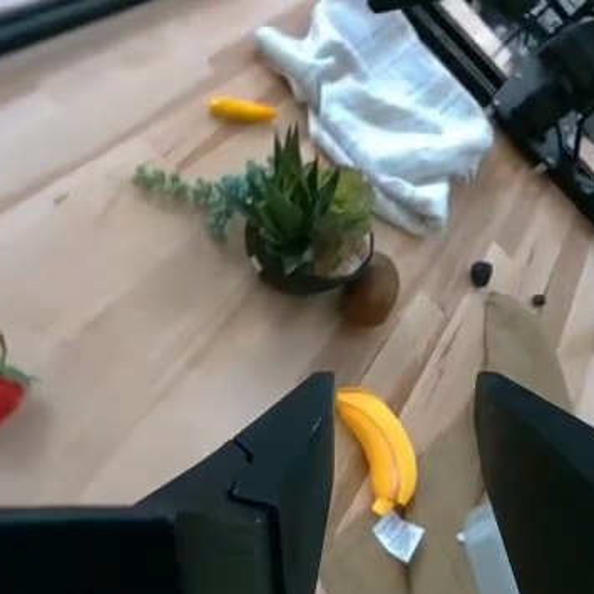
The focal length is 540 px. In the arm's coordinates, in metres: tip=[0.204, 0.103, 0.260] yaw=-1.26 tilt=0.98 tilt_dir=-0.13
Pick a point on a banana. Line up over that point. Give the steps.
Banana: pixel (378, 450)
Spot straight below the gripper: (130, 532)
Gap right in the image ≈ 0.164 m
Gap up in the image ≈ 0.065 m
Image right, in the arm's axes = (cos(yaw), sin(yaw)) = (cos(-1.26), sin(-1.26)) = (0.306, -0.952)
Image up, in the arm's axes = (-sin(yaw), cos(yaw)) = (0.952, 0.306)
Move = gap right × image right + gap up × image up = 0.164 × (0.306, -0.952) + 0.065 × (0.952, 0.306) = (0.112, -0.136) m
New position = tip + move = (0.204, 0.103) + (0.112, -0.136) = (0.316, -0.033) m
Length of the move = √(0.112² + (-0.136)²) = 0.176 m
Lined up to begin with (within 0.02 m)? 0.176 ≥ 0.02, so no
